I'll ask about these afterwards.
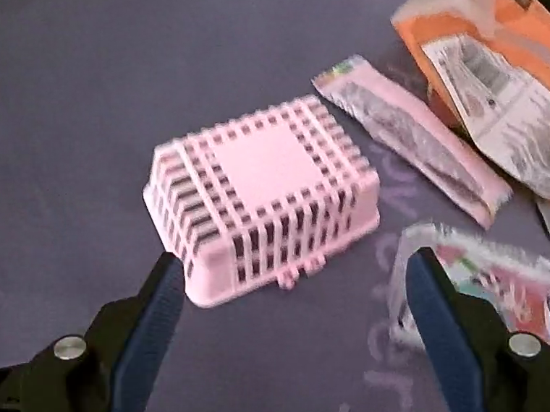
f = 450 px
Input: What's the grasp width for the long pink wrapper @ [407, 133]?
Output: 1.1 inches
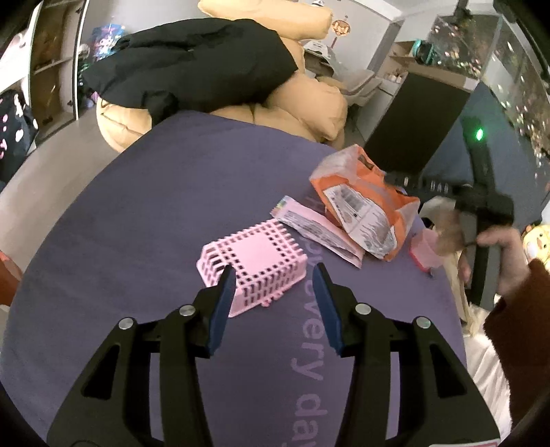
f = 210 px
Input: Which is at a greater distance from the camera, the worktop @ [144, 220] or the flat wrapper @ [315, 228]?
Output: the flat wrapper
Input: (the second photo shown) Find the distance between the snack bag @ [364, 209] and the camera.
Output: 9.5 inches
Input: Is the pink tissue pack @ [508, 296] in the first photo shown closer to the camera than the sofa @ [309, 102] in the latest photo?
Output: yes
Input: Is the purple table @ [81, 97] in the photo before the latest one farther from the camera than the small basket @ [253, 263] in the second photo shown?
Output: yes
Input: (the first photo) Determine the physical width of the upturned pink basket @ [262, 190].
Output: 3.2 inches
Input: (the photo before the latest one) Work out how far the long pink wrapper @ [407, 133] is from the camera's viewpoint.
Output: 8.6 inches
